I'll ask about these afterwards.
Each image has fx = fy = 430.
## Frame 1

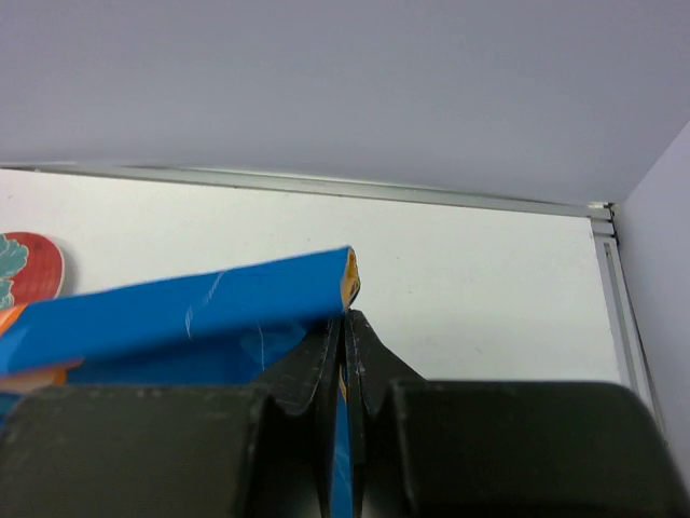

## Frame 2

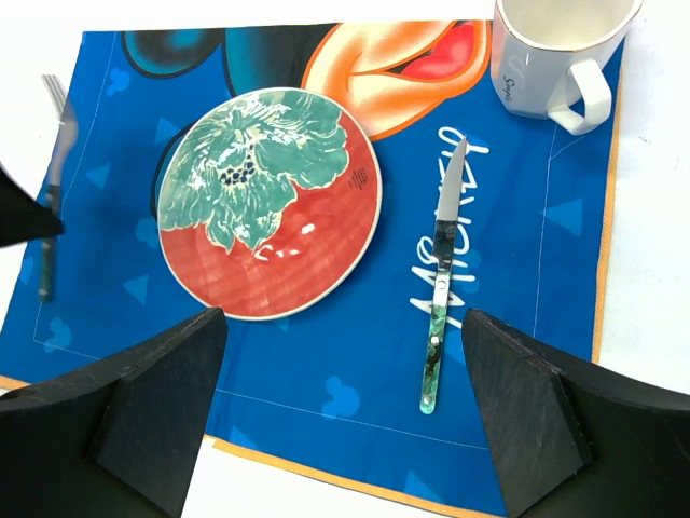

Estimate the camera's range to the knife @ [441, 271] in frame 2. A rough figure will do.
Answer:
About 35 centimeters.
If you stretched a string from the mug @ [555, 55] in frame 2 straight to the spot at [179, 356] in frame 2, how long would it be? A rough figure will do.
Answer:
About 27 centimeters.
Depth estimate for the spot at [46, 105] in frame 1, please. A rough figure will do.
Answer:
About 68 centimeters.
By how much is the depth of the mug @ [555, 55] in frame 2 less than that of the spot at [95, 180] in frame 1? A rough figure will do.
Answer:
50 centimeters.
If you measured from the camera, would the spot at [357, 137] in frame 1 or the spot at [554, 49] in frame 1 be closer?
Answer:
The spot at [554, 49] in frame 1.
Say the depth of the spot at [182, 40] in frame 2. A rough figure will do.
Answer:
About 47 centimeters.
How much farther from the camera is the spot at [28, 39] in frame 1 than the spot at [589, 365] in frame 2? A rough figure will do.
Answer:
49 centimeters.
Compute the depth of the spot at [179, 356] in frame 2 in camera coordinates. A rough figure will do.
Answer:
About 11 centimeters.
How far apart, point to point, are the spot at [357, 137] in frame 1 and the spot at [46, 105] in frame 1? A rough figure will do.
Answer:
About 51 centimeters.
